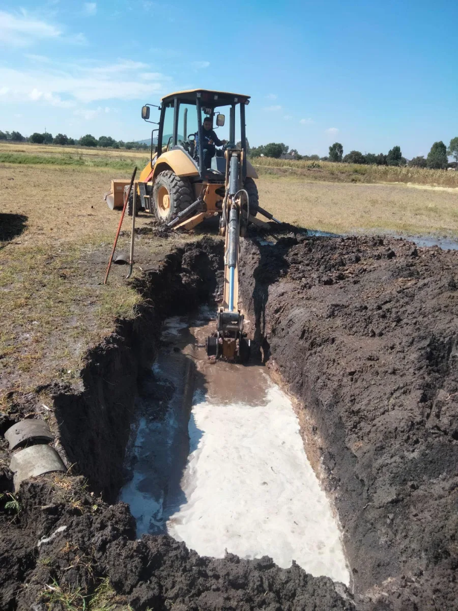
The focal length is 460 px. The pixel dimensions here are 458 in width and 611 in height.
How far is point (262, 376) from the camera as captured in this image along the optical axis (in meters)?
6.64

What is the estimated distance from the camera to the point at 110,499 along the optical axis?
4023 millimetres

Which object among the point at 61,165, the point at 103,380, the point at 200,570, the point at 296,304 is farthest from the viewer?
the point at 61,165

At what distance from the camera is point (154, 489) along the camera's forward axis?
14.6ft

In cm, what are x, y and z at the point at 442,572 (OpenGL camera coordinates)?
(131, -163, -282)

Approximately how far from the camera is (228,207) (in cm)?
746

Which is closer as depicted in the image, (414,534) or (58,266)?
(414,534)

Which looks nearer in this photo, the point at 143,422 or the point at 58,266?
the point at 143,422

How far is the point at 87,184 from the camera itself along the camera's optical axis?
73.4 feet

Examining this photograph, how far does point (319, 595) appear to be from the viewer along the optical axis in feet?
9.81

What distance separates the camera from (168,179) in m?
10.7

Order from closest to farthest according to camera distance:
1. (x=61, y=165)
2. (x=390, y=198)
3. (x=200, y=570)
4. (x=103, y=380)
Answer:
1. (x=200, y=570)
2. (x=103, y=380)
3. (x=390, y=198)
4. (x=61, y=165)

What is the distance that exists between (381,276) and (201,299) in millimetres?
3839

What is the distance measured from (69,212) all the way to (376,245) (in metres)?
8.98

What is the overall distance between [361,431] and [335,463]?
51 cm

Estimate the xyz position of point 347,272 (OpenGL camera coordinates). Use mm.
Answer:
(1884, 523, -7355)

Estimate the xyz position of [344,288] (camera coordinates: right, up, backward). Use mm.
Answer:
(1702, 251, -6789)

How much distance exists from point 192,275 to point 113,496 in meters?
5.43

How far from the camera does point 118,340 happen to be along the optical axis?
5355 millimetres

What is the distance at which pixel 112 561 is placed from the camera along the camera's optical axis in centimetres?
262

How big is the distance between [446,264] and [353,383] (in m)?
2.99

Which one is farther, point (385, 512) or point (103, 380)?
point (103, 380)

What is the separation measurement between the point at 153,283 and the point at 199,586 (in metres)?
5.44
